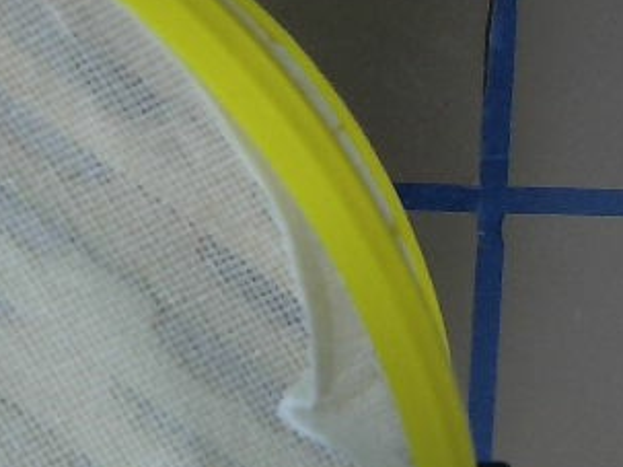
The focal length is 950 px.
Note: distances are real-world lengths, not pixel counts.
1. how far between point 303,40 and point 21,58
184 millimetres
2. Depth reading at point 533,369?
352 millimetres
3. Between point 533,369 and point 179,1, what's the distance?
271 millimetres
4. Looking at this photo, what's the depth of point 21,58?
148 millimetres
5. Now determine: point 105,400 or point 303,40, which is farther from the camera?
point 303,40
6. depth from camera for point 461,369
354 millimetres
7. What distance is there between point 105,400 and point 461,369?
212 millimetres
